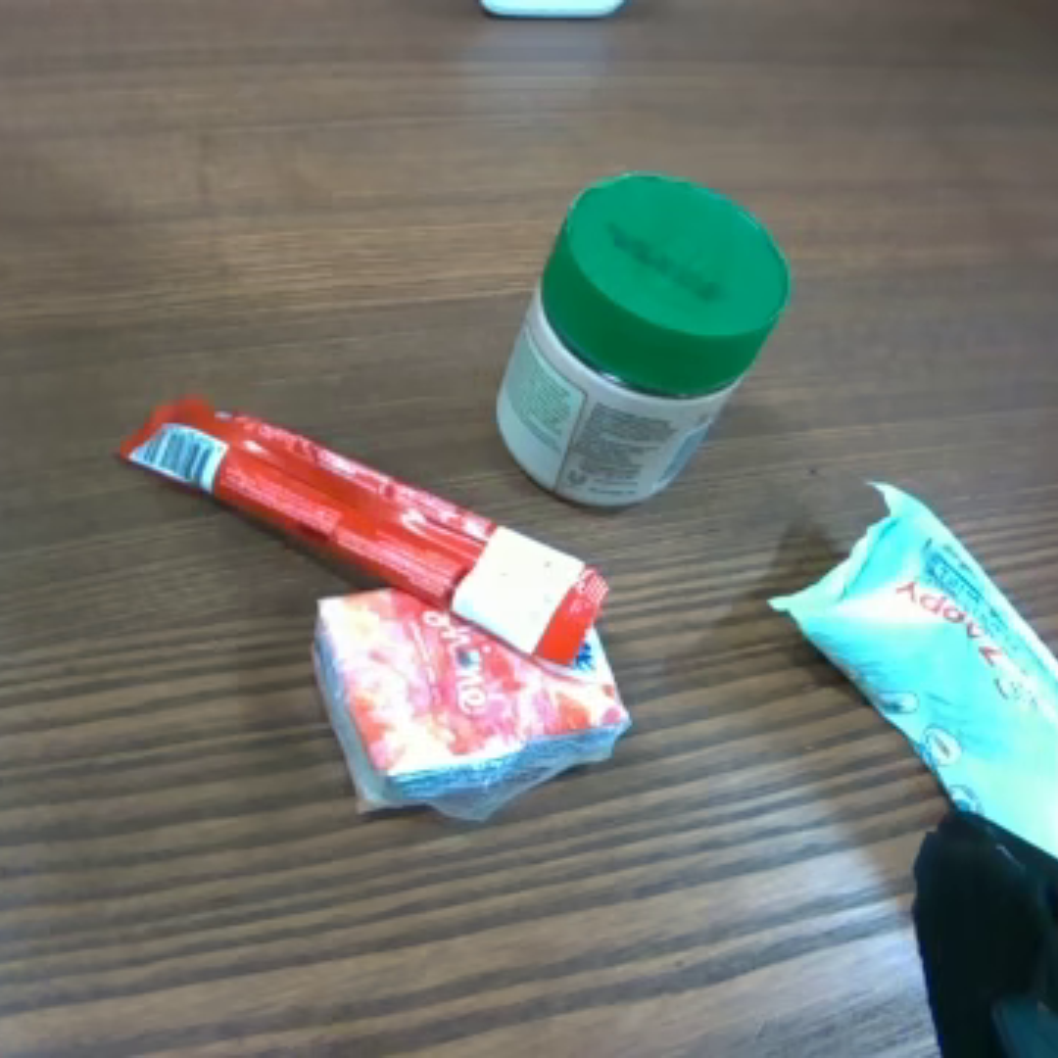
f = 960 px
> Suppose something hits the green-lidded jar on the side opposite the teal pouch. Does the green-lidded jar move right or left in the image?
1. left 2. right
2.
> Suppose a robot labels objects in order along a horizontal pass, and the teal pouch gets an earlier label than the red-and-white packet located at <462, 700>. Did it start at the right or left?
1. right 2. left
1.
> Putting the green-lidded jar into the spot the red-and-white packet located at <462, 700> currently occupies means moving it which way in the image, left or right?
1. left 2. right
1.
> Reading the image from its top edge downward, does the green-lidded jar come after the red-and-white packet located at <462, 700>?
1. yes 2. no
2.
